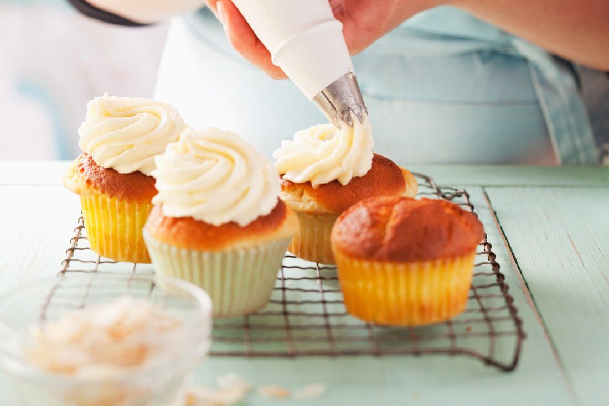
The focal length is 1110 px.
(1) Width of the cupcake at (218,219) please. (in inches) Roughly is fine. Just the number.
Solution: 3
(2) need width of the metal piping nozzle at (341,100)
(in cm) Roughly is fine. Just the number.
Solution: 3
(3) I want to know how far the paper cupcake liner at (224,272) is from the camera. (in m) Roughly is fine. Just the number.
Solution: 0.54
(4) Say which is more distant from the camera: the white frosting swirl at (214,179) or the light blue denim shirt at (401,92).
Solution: light blue denim shirt
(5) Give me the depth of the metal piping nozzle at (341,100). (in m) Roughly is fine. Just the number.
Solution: 0.59
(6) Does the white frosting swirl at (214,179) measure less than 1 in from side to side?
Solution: No.
